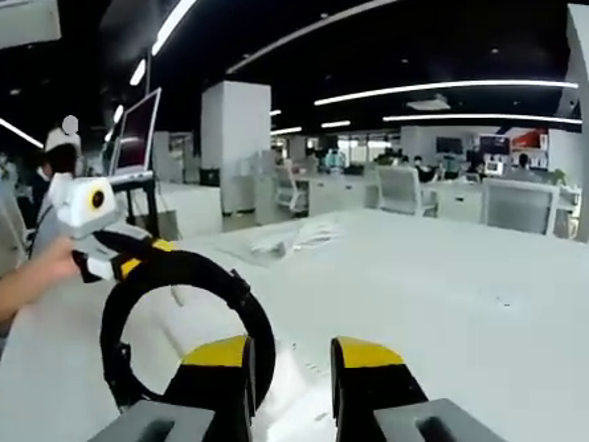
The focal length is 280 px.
[request] Depth to point 452,283, please.
A: 23.7 cm
B: 41.5 cm
C: 13.5 cm
[reply] B
[request] Depth to point 478,413, please.
A: 10.4 cm
B: 16.2 cm
[reply] B
[request] Depth to point 311,342, please.
A: 49.2 cm
B: 10.7 cm
C: 17.8 cm
D: 29.6 cm
[reply] D
[request] Depth to point 477,114, please.
A: 416.0 cm
B: 250.5 cm
C: 150.9 cm
[reply] A
[request] Depth to point 191,175, please.
A: 257.4 cm
B: 126.5 cm
C: 1065.4 cm
D: 523.7 cm
[reply] D
[request] Depth to point 238,160, please.
A: 791.1 cm
B: 471.5 cm
[reply] B
[request] What's the 3D distance point 478,413 to point 311,342?
A: 19.8 cm
B: 10.0 cm
C: 7.2 cm
D: 14.1 cm
[reply] A
[request] At what distance from the camera does point 407,278 appear?
A: 88.5 cm
B: 45.3 cm
C: 23.2 cm
D: 11.9 cm
[reply] B
